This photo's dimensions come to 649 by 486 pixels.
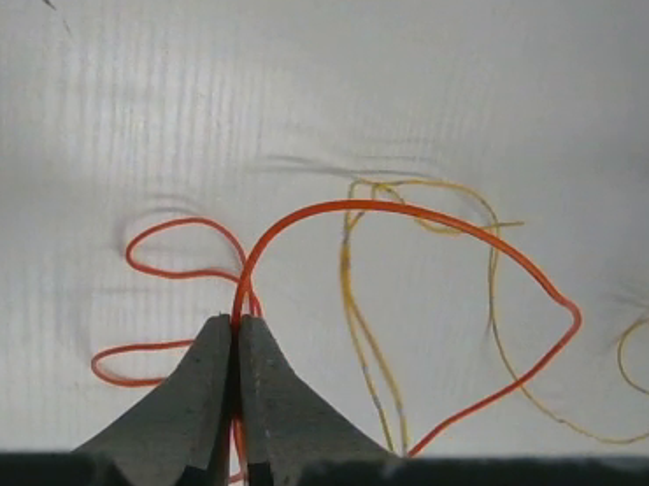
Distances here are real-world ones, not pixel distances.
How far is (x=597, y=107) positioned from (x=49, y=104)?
0.238m

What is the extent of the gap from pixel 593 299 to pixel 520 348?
47mm

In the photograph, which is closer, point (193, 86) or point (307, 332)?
point (193, 86)

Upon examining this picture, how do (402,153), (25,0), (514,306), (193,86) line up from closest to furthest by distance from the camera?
1. (25,0)
2. (193,86)
3. (402,153)
4. (514,306)

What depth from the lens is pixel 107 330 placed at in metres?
0.245

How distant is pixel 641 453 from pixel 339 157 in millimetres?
273

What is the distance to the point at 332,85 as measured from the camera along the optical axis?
0.854 ft

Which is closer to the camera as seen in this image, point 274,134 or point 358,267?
point 274,134

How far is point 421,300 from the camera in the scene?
1.012 feet

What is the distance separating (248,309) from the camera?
27.0 centimetres

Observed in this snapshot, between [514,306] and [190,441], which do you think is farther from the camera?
[514,306]

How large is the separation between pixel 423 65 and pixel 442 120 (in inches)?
0.96

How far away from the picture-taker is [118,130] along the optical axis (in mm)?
227

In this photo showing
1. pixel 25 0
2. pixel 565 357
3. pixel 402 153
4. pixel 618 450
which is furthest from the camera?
pixel 618 450

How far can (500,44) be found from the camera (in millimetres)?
291

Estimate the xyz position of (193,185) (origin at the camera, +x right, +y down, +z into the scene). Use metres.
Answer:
(-0.049, -0.021, 0.245)

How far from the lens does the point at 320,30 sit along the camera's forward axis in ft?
0.827

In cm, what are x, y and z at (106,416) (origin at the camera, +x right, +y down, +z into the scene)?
(-8.6, 6.7, 25.5)

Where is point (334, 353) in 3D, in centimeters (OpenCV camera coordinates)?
(0.2, 4.8, 29.5)

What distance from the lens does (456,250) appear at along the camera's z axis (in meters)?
0.310

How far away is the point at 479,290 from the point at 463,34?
0.113m

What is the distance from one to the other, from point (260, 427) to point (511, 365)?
0.917 ft

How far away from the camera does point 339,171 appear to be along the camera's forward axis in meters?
0.271
